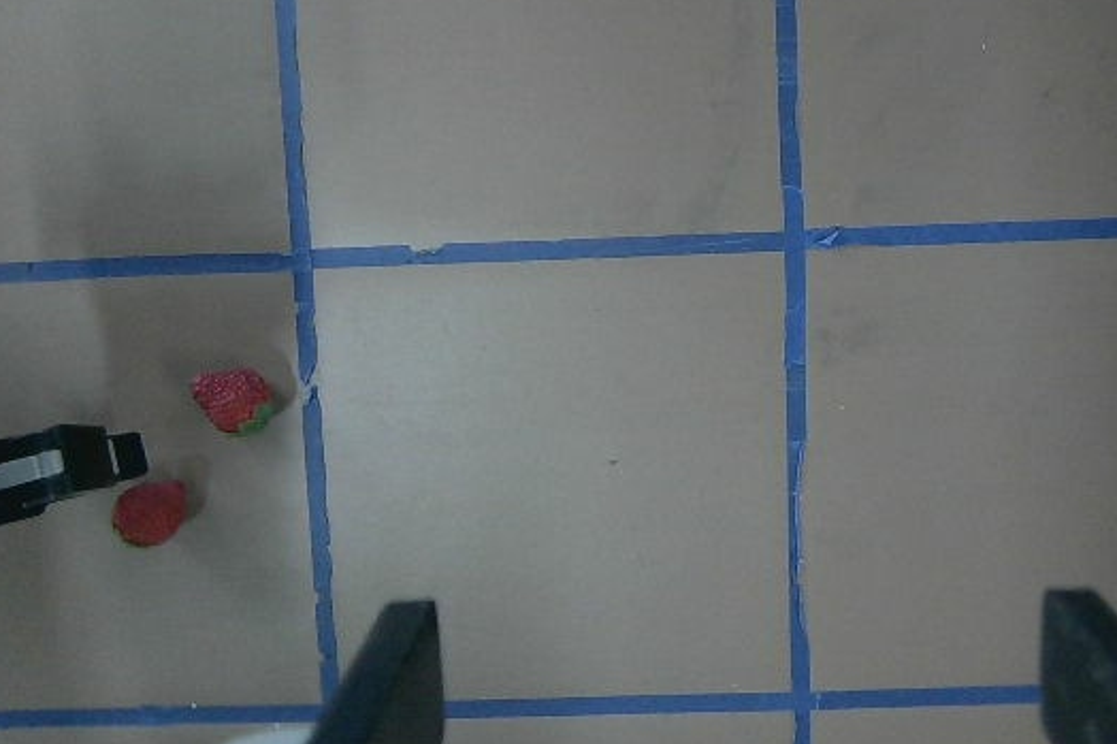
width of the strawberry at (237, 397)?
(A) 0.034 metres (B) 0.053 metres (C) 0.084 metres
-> (A)
